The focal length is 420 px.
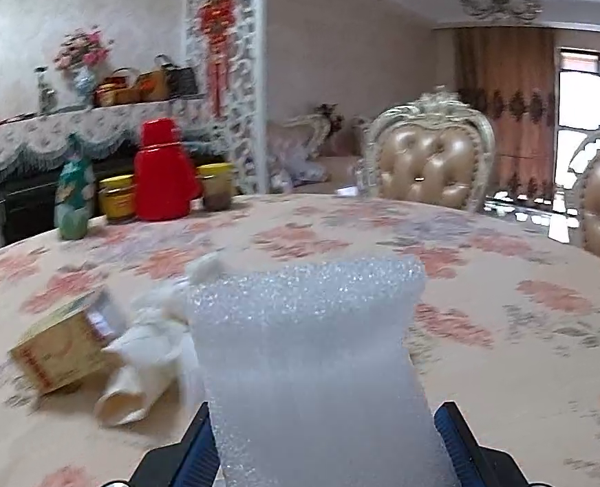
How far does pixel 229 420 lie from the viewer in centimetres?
9.4

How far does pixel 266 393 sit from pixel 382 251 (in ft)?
1.92

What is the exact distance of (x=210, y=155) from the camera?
292.1 centimetres

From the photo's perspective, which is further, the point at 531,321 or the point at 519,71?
the point at 519,71

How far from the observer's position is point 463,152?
138.6 centimetres

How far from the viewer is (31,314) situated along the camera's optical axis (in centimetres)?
47.7

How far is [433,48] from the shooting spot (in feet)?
17.97

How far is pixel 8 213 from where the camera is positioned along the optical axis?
2.02 metres

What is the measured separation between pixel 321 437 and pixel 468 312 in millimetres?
392

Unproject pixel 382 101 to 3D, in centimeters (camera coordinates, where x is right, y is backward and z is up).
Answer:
(94.0, -478.2, 171.3)

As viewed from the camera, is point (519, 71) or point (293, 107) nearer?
point (293, 107)

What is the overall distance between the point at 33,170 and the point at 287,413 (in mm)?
2648

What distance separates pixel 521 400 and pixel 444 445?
0.24 metres

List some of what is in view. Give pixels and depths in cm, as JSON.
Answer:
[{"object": "red thermos", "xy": [165, 170], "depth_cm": 94.2}, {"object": "round flowered table", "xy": [519, 301], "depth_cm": 45.8}, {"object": "green bottle", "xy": [76, 198], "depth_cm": 84.2}, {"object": "yellow carton", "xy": [61, 352], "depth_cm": 29.5}, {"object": "white foam sheet", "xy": [327, 445], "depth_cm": 9.0}]

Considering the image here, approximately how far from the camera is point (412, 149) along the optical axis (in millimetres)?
1519

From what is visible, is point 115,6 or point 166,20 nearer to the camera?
point 115,6

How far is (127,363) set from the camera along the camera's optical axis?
0.863 ft

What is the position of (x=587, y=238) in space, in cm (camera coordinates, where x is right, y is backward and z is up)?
(79.8, -99.2, 4.2)
